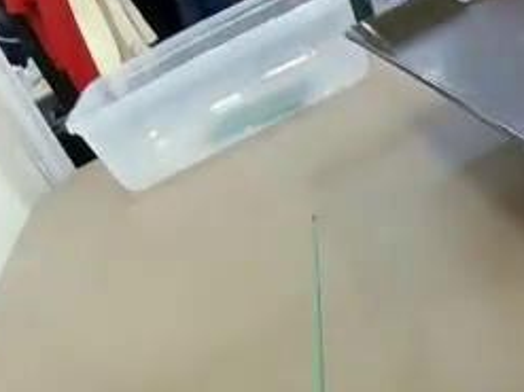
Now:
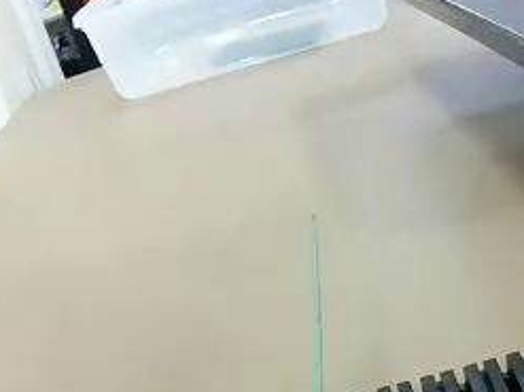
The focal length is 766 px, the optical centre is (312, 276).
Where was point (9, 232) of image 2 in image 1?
[47, 351]
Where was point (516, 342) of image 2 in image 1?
out of view
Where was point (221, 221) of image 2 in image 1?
[246, 317]
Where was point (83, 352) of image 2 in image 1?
out of view
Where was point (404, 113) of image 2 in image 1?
[400, 172]
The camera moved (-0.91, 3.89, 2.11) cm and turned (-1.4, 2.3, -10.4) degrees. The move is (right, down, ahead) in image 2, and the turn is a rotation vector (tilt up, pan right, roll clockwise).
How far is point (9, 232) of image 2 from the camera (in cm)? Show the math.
Same point in image 1: (47, 351)
Lens distortion: too large to triangulate
Depth ≈ 55.5 cm
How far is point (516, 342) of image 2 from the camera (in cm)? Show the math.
Same point in image 1: out of view, so can't triangulate
Depth ≈ 29.9 cm
